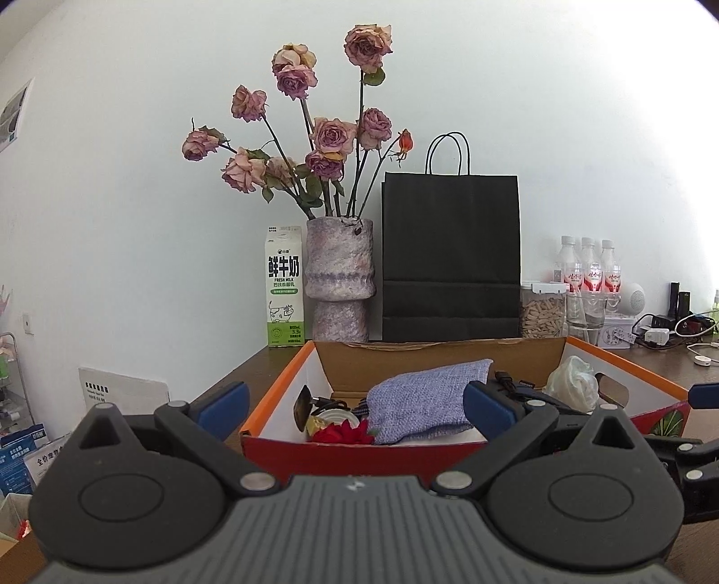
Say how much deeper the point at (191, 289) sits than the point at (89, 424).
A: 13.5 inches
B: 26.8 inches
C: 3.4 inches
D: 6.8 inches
B
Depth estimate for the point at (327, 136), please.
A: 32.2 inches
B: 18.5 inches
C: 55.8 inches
B
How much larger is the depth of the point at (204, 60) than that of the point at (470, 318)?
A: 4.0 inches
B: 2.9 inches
A
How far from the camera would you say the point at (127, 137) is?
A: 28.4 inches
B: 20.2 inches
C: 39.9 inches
A
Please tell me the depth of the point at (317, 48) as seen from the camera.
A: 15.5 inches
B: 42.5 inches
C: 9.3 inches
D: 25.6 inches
D
